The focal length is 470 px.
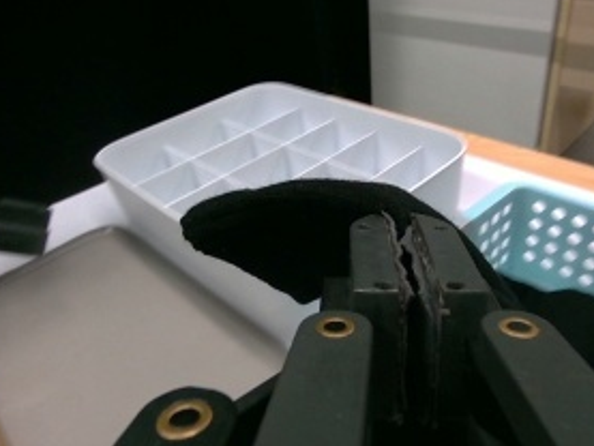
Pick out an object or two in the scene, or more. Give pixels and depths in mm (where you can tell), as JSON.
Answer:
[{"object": "sock", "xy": [269, 228]}, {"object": "tray", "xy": [108, 320], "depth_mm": 407}]

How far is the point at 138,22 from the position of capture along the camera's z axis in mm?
1265

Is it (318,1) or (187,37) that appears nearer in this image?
(187,37)

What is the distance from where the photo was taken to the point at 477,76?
1550 mm

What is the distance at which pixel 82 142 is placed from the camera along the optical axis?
4.204ft

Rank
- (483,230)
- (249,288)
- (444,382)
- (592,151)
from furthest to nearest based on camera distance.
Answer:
(592,151) → (249,288) → (483,230) → (444,382)

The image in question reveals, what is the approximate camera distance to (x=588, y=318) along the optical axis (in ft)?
0.910

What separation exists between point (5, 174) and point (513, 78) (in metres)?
1.470

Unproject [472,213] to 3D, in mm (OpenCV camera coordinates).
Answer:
(121, -7, 309)

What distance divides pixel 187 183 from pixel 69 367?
0.206m

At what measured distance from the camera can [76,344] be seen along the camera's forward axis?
39.2 centimetres

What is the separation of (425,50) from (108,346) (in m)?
1.587

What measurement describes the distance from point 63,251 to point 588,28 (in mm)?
1435

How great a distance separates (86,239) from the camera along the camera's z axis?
514 millimetres

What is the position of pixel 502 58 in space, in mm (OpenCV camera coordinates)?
(676, -541, 1454)

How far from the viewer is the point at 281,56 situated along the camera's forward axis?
157.2 centimetres

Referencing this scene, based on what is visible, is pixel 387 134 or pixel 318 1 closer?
pixel 387 134

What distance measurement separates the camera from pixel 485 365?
0.211ft
